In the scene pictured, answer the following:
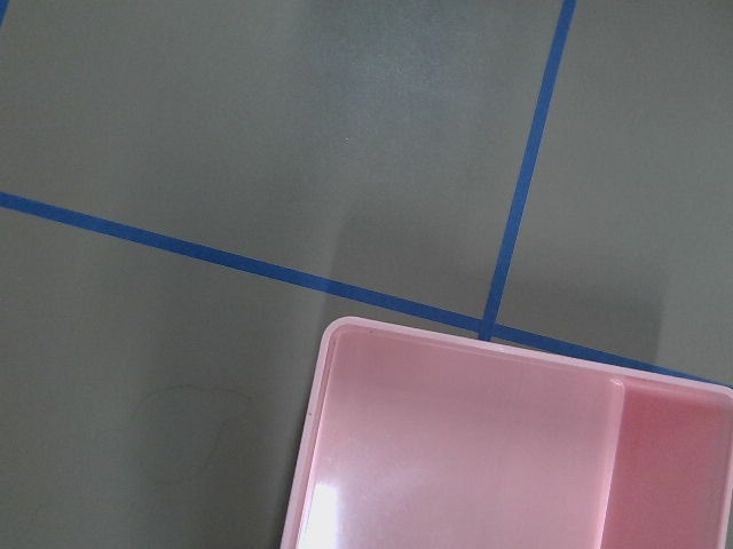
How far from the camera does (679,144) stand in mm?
413

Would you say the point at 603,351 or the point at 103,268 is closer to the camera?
the point at 103,268

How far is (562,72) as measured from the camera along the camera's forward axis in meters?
0.408

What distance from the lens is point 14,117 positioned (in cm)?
37.3

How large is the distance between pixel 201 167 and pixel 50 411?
199 millimetres

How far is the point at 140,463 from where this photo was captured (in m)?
0.369

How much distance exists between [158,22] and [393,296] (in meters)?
0.263

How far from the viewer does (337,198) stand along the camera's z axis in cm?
38.9

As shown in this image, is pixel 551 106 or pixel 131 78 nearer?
pixel 131 78

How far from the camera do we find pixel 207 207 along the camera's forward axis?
1.250 feet

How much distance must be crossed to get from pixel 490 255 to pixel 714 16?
0.880ft

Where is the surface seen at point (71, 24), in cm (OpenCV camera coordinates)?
(-21.3, -17.9, 38.0)

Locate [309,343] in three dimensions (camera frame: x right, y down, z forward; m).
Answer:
(-0.042, 0.051, 0.381)

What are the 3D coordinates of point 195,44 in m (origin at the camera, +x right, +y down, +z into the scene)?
(-0.126, -0.167, 0.386)

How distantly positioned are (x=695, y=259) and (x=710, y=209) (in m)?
0.041

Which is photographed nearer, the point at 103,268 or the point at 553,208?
the point at 103,268

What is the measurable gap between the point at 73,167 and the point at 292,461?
10.24 inches

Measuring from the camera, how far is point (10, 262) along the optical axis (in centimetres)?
36.8

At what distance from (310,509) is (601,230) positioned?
0.977 ft

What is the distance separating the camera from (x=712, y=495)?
0.307 m

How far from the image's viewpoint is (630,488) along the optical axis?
1.232 feet
